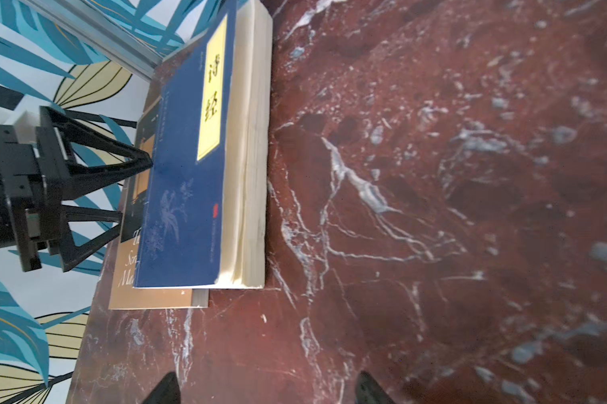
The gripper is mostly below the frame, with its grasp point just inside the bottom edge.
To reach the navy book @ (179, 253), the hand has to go left.
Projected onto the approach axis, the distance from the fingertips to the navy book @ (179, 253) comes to 3.6 inches.
